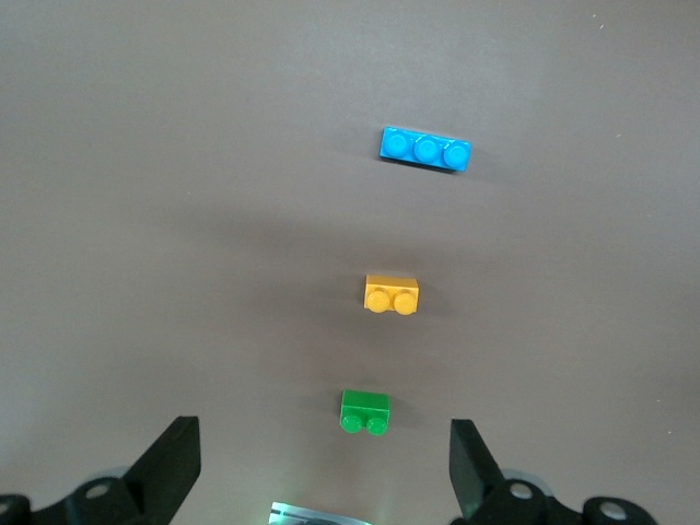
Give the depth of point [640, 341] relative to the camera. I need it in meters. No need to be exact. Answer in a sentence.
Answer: Along the camera's viewing axis, point [640, 341] is 0.55 m out.
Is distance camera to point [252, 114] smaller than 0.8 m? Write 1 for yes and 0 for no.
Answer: 1
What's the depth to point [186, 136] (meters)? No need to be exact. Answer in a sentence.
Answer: The range from the camera to point [186, 136] is 0.49 m.
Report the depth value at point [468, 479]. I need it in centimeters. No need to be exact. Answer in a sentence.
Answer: Point [468, 479] is at a depth of 12 cm.
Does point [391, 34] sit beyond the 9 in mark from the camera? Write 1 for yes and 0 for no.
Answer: 1
